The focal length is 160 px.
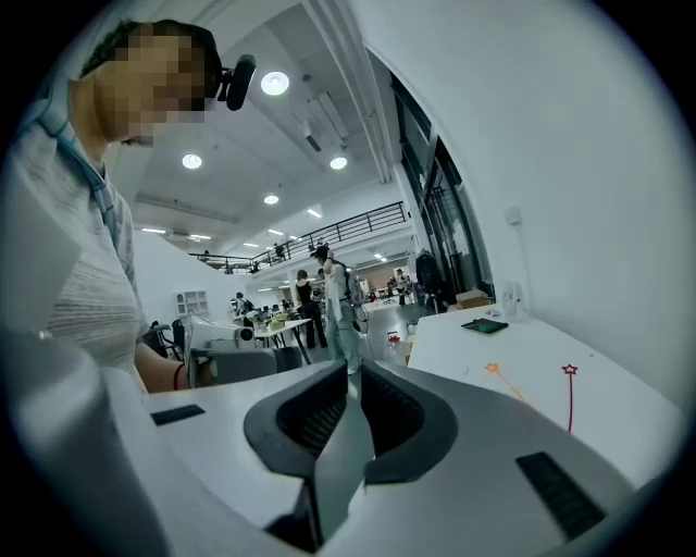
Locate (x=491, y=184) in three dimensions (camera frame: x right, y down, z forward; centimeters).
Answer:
(82.3, -56.1, 69.7)

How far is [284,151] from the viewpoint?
3.682 m

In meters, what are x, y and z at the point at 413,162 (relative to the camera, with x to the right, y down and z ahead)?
(1.493, -2.761, 3.213)

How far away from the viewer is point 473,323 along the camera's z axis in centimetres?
68.3

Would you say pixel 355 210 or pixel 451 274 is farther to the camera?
pixel 355 210

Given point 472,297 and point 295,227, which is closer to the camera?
point 472,297

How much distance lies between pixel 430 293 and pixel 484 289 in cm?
172.3

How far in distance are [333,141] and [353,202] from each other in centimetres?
217.9

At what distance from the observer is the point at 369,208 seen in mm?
5391

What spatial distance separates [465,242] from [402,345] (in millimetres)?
1561

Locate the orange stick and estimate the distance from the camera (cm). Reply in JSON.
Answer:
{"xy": [493, 368], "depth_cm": 35.4}

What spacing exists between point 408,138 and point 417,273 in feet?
10.686

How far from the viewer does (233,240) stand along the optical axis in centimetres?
600.8

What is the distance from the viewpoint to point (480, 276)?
1.753 meters

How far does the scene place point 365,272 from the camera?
5866 mm

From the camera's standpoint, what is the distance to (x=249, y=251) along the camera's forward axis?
6.422 m

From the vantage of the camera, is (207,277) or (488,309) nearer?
(488,309)

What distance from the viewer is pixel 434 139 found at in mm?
1566
